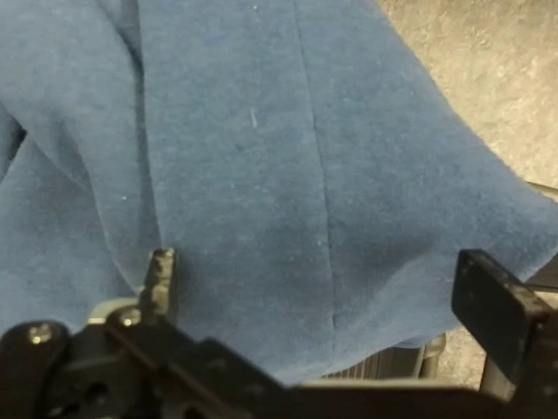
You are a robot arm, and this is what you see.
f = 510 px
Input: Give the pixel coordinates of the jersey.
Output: (240, 121)
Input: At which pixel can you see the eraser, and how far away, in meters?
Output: Can't see any eraser.
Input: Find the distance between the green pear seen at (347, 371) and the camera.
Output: Not in view.
